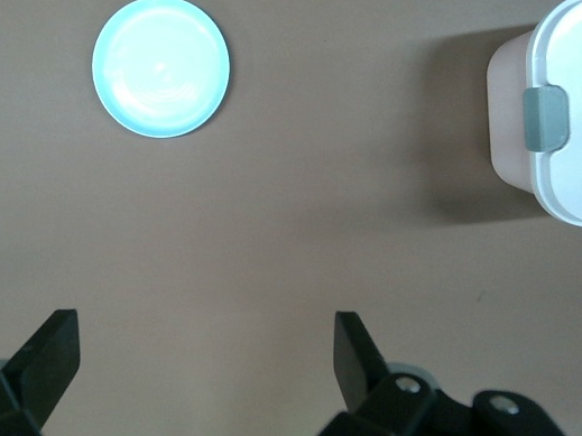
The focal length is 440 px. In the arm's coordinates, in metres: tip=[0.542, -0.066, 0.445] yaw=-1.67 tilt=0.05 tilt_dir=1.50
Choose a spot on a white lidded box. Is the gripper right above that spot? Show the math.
White lidded box: pixel (557, 139)
Spot straight below the gripper: (243, 187)
Offset right in the image ≈ 0.320 m
Offset up in the image ≈ 0.066 m
Image right, in the arm's axes = (cos(yaw), sin(yaw)) = (cos(-1.67), sin(-1.67)) = (-0.099, -0.995)
Image up, in the arm's axes = (-sin(yaw), cos(yaw)) = (0.995, -0.099)
Move = offset right * image right + offset up * image up = 0.320 * (-0.099, -0.995) + 0.066 * (0.995, -0.099) = (0.034, -0.325) m
Target = tip + move = (0.542, -0.066) + (0.034, -0.325) = (0.576, -0.391) m
Distance to move = sqrt(0.034^2 + (-0.325)^2) = 0.327 m
Lined up (within 0.02 m)? 0.327 >= 0.02, so no
